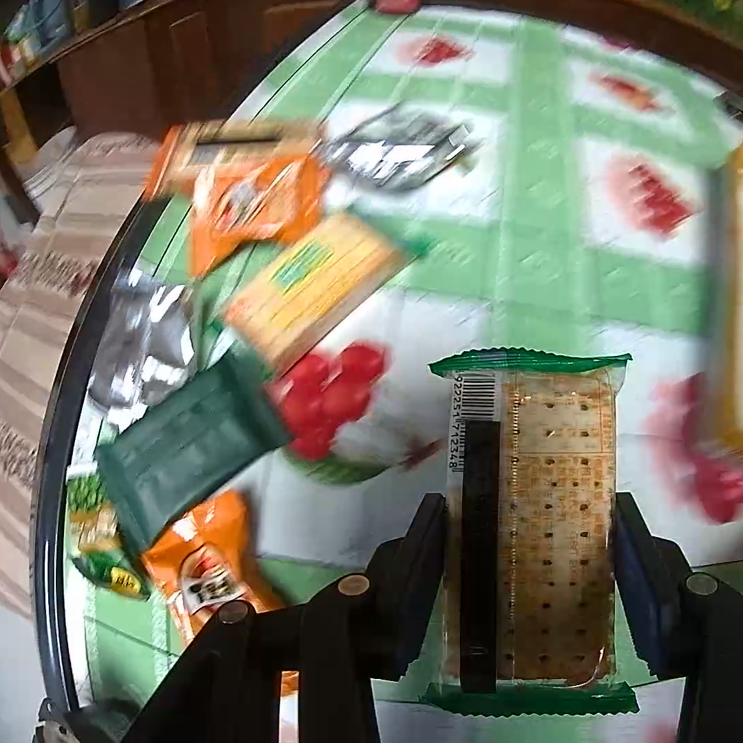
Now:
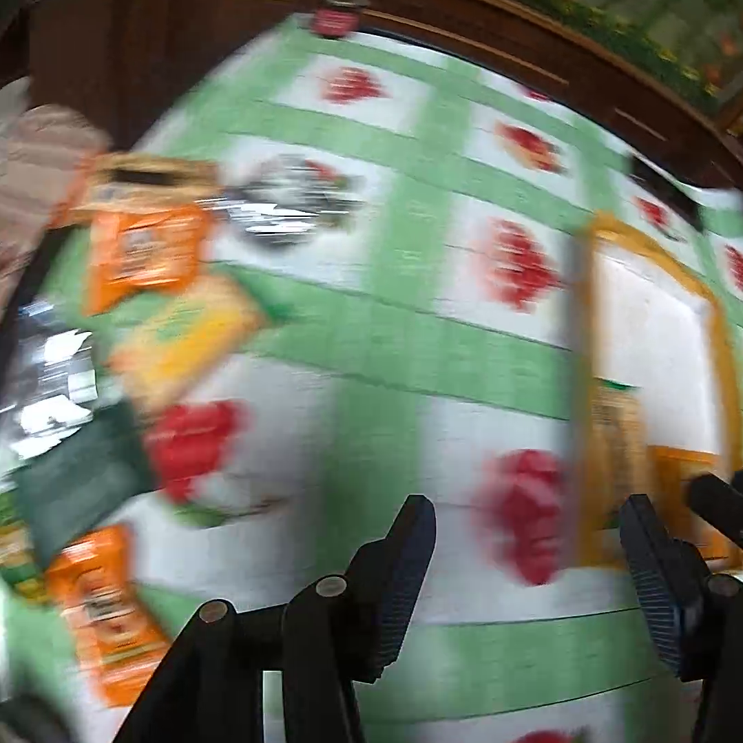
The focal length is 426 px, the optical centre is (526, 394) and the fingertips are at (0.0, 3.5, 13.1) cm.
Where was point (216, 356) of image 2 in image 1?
[353, 294]
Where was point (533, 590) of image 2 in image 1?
[720, 528]
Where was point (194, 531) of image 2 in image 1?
[330, 491]
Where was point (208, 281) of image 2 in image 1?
[331, 221]
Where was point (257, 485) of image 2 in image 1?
[408, 431]
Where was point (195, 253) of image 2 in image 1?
[309, 201]
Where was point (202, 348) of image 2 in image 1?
[335, 287]
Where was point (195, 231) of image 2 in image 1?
[306, 178]
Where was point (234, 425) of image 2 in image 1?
[378, 367]
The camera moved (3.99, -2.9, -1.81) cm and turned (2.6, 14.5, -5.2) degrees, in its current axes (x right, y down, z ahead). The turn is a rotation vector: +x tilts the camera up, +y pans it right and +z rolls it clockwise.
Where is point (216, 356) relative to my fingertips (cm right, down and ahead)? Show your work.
Same point in image 1: (353, 294)
Lens distortion: large, but it mostly cancels out here
Without the rotation = (353, 294) rotated by (-2.6, -14.5, 5.2) degrees = (224, 278)
Shift in y = 278 − 356 = -78 px
Pixels from centre = 278 − 394 = -116 px
Depth = (focal length × move down − pixels from centre × move ahead) ÷ shift = (426 × (-2.9) − (-116) × (-1.81)) ÷ (-78) = (-1235.4 − 209.96) ÷ (-78) = -1445.36 ÷ (-78) = 18.5 cm
Right of the camera ≈ -16.8 cm
Down from the camera ≈ -2.1 cm
From the fingertips = (right, down, depth) − fingertips = (-16.8, -2.1, 18.5) − (0.0, 3.5, 13.1) = (-16.8, -5.6, 5.4) cm
Between the fingers? no
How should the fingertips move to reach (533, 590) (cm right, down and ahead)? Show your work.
Same point in image 1: (720, 528)
Lens distortion: too large to triangulate
Depth by eye ≈ 23.8 cm
Right of the camera ≈ 0.4 cm
Down from the camera ≈ 11.8 cm
From the fingertips = (right, down, depth) − fingertips = (0.4, 11.8, 23.8) − (0.0, 3.5, 13.1) = (0.4, 8.3, 10.7) cm
Between the fingers? no
